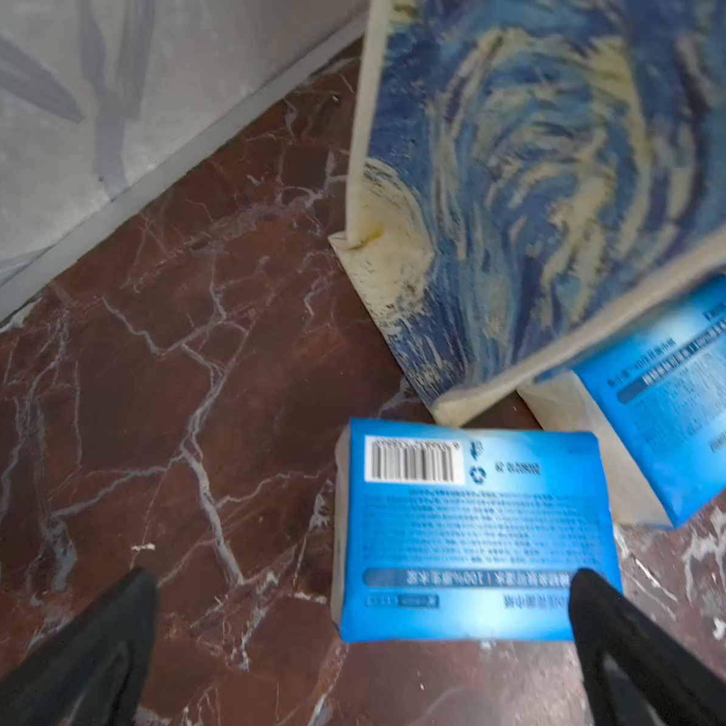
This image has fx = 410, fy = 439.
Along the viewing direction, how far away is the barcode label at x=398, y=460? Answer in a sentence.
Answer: From the viewpoint of this photo, the barcode label at x=398, y=460 is 19.0 centimetres away.
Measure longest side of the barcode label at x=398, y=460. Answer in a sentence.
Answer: Measured end to end, the barcode label at x=398, y=460 is approximately 4.6 centimetres.
